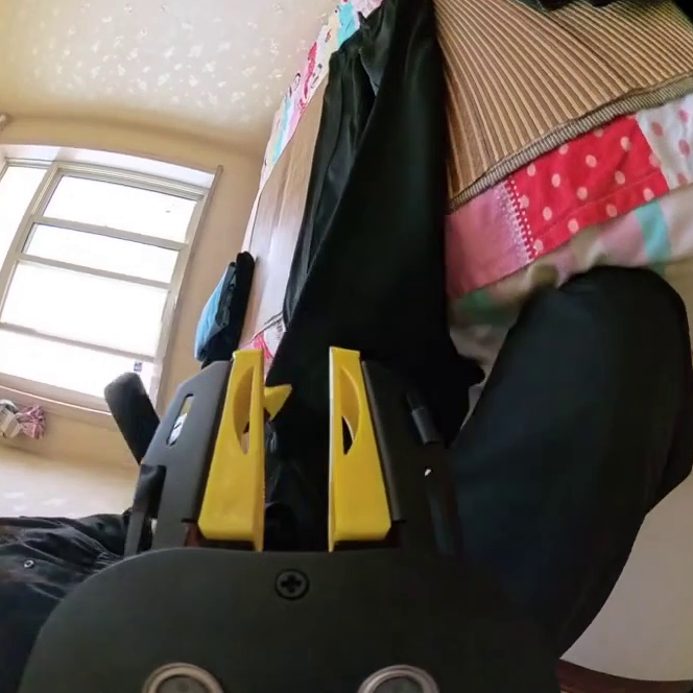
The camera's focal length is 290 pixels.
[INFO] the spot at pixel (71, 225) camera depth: 135 centimeters.
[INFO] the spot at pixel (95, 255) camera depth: 145 centimeters.
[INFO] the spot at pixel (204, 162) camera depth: 166 centimeters.
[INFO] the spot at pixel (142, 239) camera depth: 162 centimeters.
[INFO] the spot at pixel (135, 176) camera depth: 157 centimeters.
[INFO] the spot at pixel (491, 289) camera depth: 21 centimeters.
